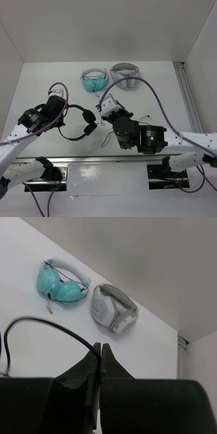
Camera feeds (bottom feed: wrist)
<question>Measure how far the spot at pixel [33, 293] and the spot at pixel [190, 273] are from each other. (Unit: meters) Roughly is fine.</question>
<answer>0.56</answer>
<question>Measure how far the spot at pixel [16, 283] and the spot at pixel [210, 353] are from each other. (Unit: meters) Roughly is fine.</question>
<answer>0.80</answer>
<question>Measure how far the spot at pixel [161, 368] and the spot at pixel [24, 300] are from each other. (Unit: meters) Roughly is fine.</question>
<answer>0.55</answer>
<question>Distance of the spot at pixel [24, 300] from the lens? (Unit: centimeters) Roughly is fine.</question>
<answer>53</answer>
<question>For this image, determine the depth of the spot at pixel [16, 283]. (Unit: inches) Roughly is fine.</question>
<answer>21</answer>
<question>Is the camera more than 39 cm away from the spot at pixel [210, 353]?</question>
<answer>yes</answer>
